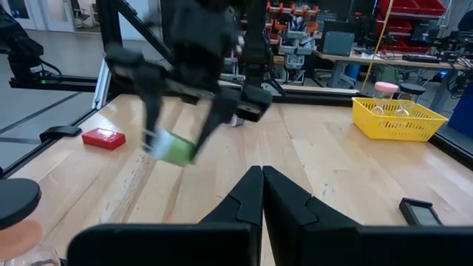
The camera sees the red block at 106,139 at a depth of 39.8cm.
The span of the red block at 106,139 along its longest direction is 6.7cm.
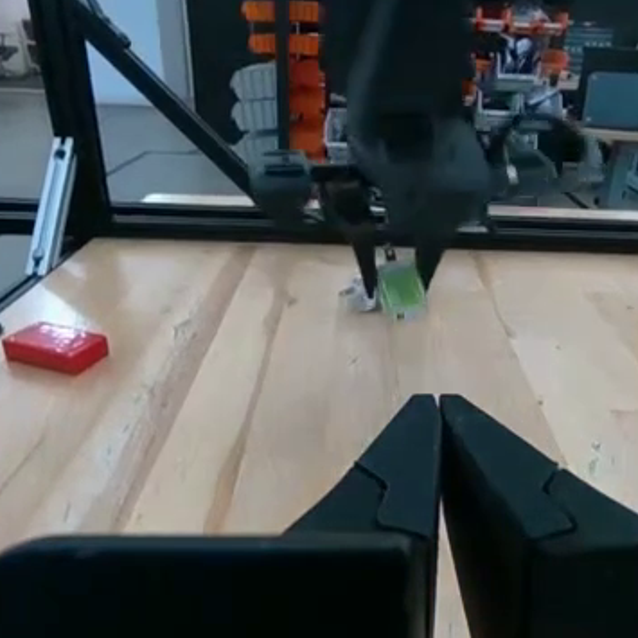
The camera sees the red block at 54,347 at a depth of 40.1cm.
